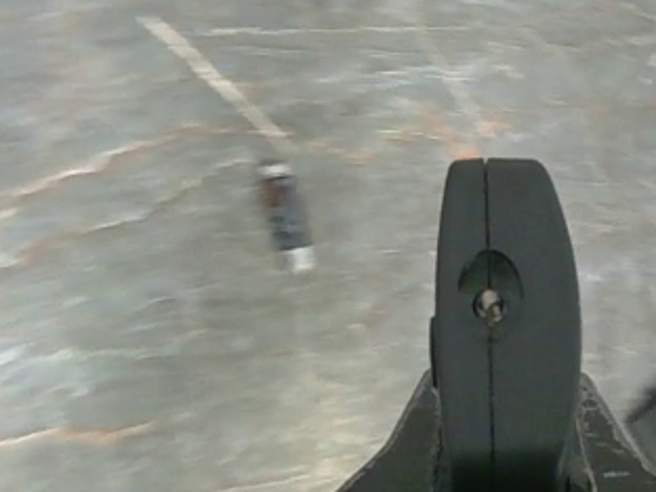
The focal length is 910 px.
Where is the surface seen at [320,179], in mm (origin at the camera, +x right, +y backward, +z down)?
(-1, -374, -26)

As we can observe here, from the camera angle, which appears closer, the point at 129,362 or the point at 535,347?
the point at 535,347

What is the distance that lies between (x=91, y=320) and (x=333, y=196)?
10.1 centimetres

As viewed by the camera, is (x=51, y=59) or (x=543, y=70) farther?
(x=543, y=70)

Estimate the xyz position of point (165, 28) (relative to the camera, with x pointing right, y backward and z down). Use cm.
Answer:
(-5.8, -36.0, -8.1)

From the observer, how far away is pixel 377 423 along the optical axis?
37.6 cm

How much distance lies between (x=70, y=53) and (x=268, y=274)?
0.105m

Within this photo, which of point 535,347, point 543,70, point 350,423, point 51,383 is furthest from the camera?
point 543,70

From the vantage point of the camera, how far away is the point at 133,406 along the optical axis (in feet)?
1.149

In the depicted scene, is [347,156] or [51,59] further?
[347,156]

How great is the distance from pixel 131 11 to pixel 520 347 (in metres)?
0.297

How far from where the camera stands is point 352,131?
0.379 metres

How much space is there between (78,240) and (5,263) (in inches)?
0.96

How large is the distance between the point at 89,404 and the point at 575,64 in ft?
0.823

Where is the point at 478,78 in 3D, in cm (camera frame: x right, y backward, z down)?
(6.6, -39.6, -7.3)

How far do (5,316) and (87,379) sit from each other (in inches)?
1.36

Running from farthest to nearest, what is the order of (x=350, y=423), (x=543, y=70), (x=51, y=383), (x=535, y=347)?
(x=543, y=70) > (x=350, y=423) > (x=51, y=383) > (x=535, y=347)

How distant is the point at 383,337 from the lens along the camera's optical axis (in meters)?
0.378

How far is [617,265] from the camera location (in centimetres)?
41.2

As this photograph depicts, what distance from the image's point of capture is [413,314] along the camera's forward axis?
383 mm

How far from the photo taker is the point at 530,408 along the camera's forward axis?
0.297ft

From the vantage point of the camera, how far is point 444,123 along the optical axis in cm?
39.0

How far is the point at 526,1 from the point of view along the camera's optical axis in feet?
1.326
